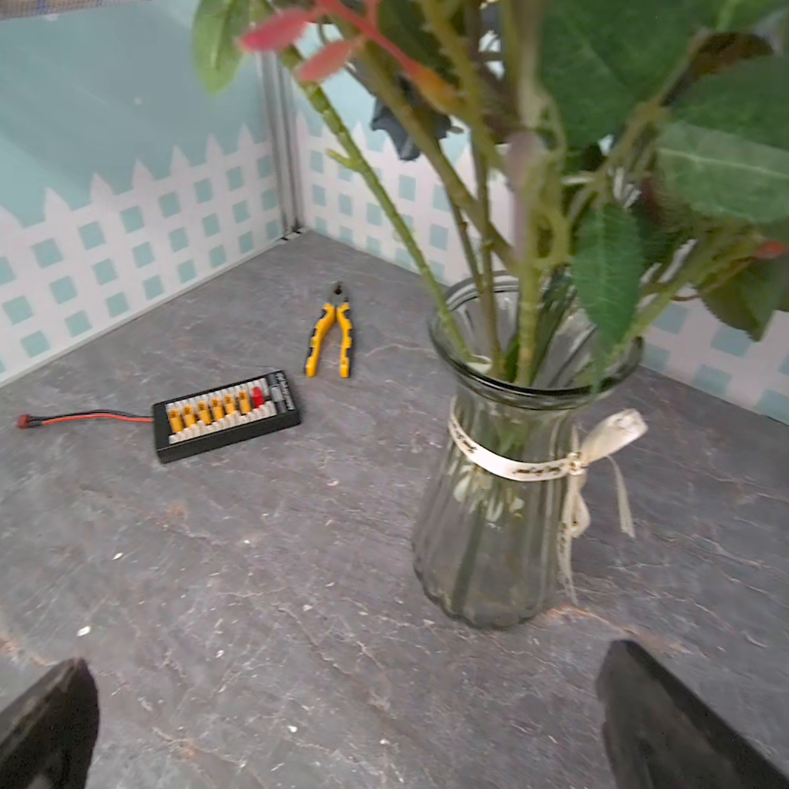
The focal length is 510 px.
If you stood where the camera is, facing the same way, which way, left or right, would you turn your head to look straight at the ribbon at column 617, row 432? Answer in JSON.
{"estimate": "right"}
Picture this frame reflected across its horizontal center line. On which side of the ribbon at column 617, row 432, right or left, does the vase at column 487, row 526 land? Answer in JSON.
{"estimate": "left"}
